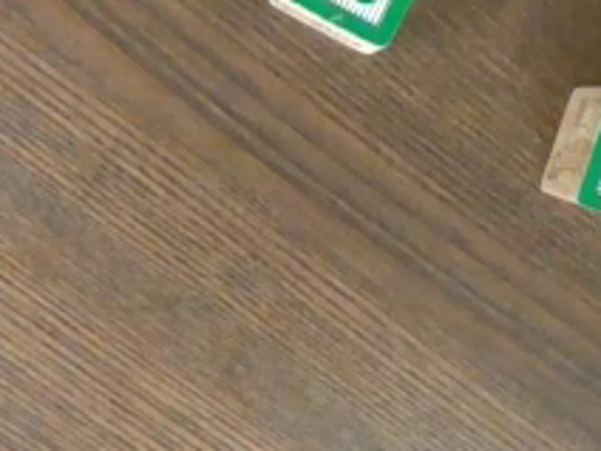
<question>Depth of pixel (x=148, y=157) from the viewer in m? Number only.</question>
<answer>0.24</answer>
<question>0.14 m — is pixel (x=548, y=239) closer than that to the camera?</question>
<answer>nope</answer>
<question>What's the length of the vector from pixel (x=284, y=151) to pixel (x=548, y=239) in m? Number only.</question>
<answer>0.07</answer>
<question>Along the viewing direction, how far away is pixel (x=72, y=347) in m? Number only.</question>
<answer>0.24</answer>
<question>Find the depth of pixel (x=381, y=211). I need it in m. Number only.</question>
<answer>0.24</answer>
